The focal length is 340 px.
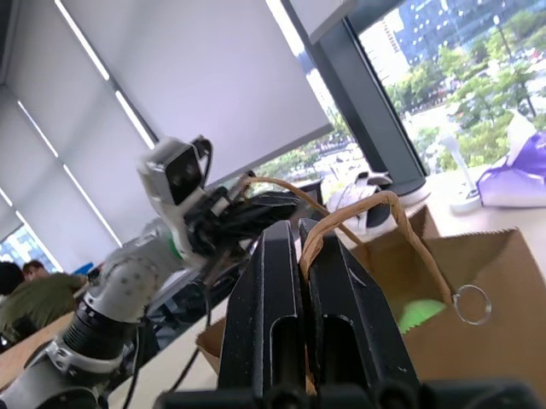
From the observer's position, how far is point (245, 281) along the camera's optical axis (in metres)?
0.070

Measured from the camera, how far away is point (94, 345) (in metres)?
0.304

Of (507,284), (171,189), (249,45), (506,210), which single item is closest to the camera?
(507,284)

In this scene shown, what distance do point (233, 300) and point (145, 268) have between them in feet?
0.902

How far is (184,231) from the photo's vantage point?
0.298 m

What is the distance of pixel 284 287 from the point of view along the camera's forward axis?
6.6 centimetres

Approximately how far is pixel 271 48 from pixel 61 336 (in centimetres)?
89.8

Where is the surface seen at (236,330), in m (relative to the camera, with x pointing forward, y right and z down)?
(0.061, -0.006, 0.023)

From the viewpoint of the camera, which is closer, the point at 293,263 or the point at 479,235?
the point at 293,263

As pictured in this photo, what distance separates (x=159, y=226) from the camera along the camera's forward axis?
1.066ft

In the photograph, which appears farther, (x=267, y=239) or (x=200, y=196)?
(x=200, y=196)

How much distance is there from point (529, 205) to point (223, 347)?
1.737 feet

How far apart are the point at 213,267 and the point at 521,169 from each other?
435mm

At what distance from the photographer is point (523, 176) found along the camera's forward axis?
0.446m

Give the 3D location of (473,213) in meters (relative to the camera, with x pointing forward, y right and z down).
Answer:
(0.524, 0.321, 0.013)

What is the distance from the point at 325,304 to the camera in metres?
0.063

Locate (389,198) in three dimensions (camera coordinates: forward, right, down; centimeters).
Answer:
(11.3, 4.1, -0.2)

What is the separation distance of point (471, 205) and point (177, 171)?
0.477 meters

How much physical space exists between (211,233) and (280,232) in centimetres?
21.7

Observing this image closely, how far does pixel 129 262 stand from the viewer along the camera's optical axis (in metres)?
0.312

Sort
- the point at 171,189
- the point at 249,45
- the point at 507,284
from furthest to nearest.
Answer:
the point at 249,45 → the point at 171,189 → the point at 507,284

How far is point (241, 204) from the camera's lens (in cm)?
29.1
